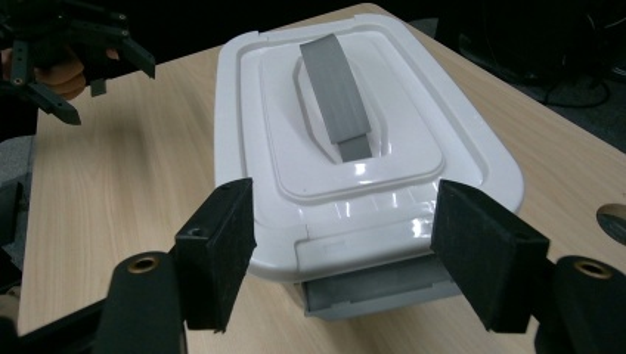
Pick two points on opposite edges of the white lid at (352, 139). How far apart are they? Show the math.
True span ≈ 16.7 cm
Opposite edges: (216, 170), (477, 112)
Span in pixels = sqrt((477 - 216)^2 + (170 - 112)^2) = 267 px
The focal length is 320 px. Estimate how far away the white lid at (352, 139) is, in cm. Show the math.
Distance from the camera = focal length * true span / span in pixels = 320 * 16.7 / 267 = 20.0 cm
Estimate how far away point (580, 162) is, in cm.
34.2
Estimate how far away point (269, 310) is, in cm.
26.5
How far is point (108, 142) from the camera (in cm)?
41.7
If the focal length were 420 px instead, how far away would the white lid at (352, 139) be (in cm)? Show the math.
Distance from the camera = focal length * true span / span in pixels = 420 * 16.7 / 267 = 26.3 cm
